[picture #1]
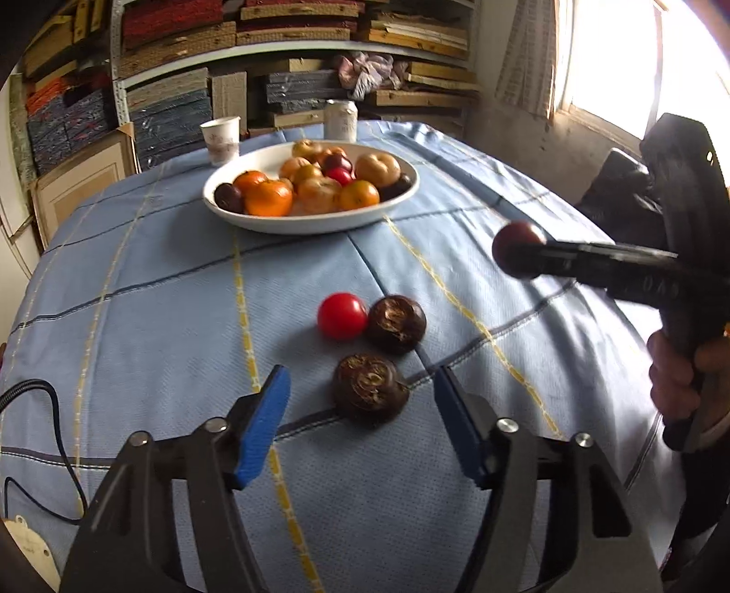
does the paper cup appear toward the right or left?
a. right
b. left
b
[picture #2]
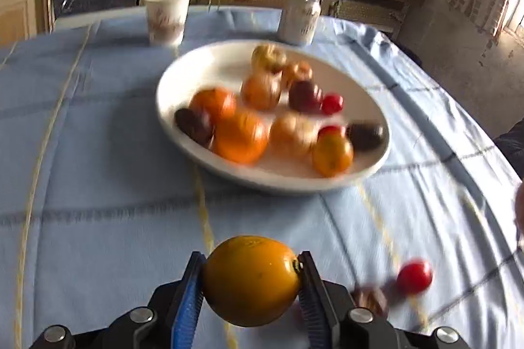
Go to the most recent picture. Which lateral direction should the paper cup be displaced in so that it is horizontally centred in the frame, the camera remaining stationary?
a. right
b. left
a
